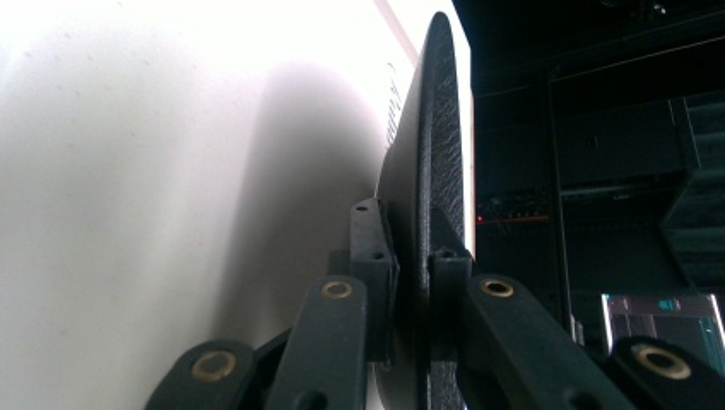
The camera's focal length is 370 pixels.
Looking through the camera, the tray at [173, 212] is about 122 millimeters away.
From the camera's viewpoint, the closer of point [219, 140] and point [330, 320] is point [330, 320].
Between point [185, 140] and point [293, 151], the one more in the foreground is point [185, 140].
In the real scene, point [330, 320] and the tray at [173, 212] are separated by 84 millimeters, point to point.
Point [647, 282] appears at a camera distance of 1422 millimeters.
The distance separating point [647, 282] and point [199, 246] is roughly 1759 millimeters.
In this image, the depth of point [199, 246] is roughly 129 millimeters.
